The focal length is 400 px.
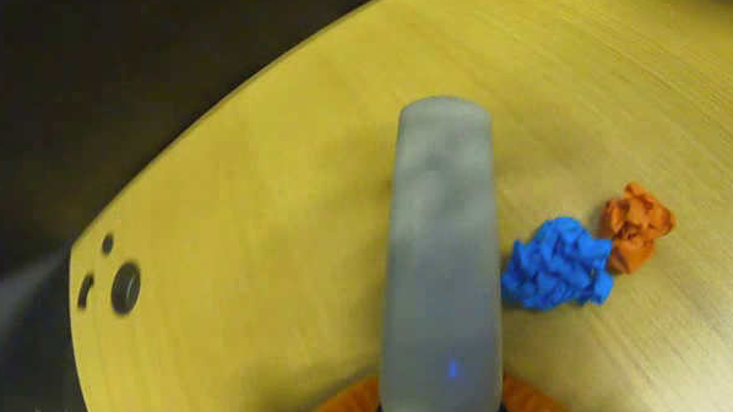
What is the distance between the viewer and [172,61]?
0.871ft

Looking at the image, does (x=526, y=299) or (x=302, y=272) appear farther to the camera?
(x=302, y=272)

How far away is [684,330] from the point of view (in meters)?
0.110

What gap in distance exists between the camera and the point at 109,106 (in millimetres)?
266

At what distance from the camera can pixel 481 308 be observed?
108mm

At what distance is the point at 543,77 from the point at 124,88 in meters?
0.307

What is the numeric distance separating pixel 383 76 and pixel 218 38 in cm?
14.0

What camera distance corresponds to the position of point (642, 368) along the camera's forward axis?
0.370 feet

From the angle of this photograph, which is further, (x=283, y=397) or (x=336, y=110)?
(x=336, y=110)

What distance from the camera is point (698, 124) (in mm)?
138

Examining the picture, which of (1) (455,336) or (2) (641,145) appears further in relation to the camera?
(2) (641,145)

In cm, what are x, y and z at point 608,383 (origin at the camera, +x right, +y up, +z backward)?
(9.1, -8.1, -11.8)

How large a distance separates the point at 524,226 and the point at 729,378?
0.405ft

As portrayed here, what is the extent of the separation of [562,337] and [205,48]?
31.8 cm

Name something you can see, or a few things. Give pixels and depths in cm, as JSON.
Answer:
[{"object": "crumpled blue paper wad", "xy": [558, 264], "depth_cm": 13.4}, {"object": "crumpled orange paper wad", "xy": [638, 225], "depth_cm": 12.6}, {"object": "yellow wood-grain bench", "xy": [338, 153], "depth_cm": 23.2}, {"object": "small grey plastic broom", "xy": [441, 288], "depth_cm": 10.9}]

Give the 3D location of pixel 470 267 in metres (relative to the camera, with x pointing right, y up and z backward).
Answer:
(0.030, -0.021, -0.112)

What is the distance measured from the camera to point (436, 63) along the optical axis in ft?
0.760

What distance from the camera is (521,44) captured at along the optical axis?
20.9 cm
